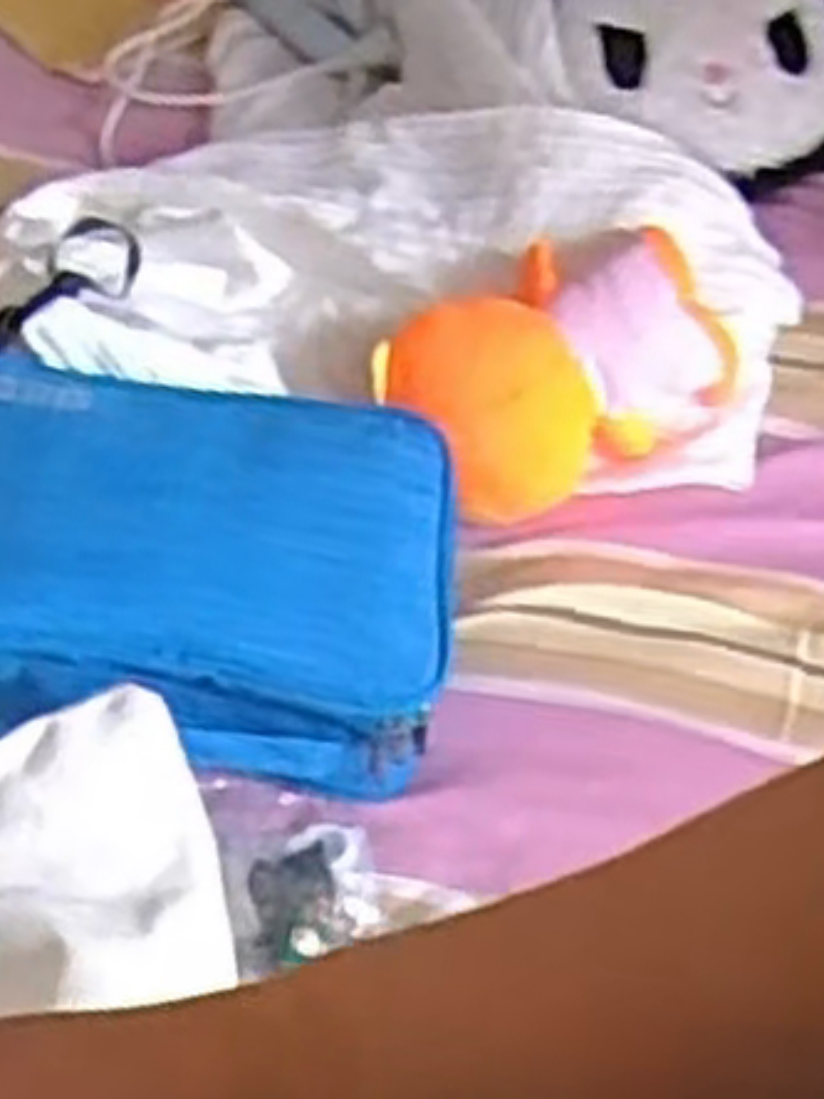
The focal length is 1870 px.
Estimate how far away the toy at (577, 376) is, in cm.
104.4
